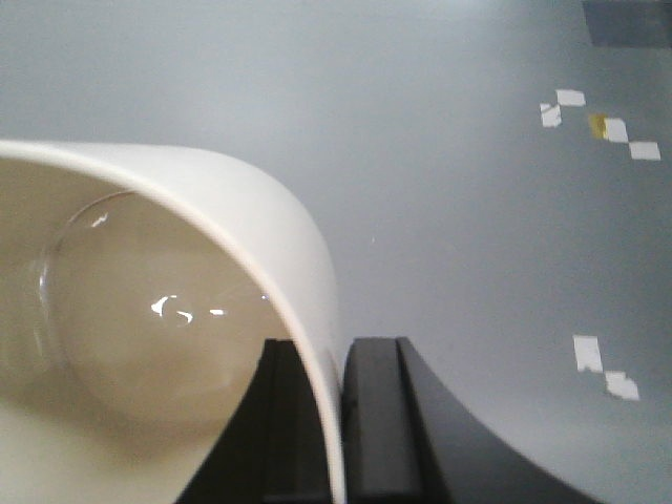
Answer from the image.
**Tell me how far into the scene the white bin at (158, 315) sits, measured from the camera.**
approx. 18 cm

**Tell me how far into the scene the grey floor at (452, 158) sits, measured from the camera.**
approx. 131 cm

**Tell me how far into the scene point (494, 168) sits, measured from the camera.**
approx. 133 cm

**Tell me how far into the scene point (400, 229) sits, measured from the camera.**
approx. 121 cm

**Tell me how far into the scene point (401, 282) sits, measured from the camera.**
approx. 114 cm

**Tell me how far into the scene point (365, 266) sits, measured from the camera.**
approx. 114 cm

